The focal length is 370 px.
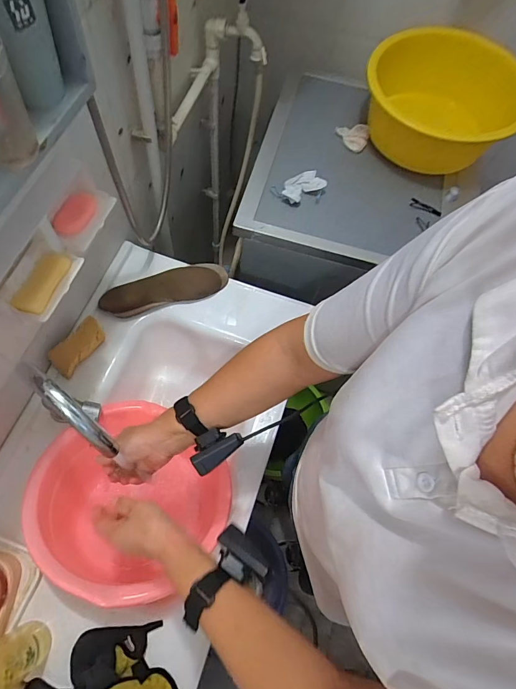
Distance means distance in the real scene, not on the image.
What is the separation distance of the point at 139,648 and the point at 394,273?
63.0 cm

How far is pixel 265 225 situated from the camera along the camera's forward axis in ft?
2.67

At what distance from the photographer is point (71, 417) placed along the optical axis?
0.41m

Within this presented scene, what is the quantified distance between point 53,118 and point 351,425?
0.47m

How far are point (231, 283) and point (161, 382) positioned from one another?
274mm

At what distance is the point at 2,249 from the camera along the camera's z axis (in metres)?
0.53

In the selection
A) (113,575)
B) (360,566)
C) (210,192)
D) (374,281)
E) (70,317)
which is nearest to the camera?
(360,566)

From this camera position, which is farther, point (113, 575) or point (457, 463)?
point (113, 575)

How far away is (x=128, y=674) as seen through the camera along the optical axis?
492 millimetres

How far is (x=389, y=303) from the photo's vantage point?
315mm

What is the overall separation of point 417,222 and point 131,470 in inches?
30.57

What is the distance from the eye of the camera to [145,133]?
0.73m

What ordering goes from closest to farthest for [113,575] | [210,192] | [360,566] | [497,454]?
[497,454], [360,566], [113,575], [210,192]

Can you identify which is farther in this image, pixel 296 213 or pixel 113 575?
pixel 296 213

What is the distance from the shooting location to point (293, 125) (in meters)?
0.94

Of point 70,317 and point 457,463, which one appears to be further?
point 70,317

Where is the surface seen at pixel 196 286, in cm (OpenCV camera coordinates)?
(-13.7, -12.4, 80.5)

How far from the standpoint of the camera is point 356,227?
832 mm

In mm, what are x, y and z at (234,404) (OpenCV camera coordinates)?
(-31, 78, 465)

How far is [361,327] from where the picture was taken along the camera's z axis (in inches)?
13.47

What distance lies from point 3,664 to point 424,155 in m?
1.20

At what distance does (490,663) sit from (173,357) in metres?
0.72

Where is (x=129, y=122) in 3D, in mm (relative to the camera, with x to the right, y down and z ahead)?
(-242, -411, 692)
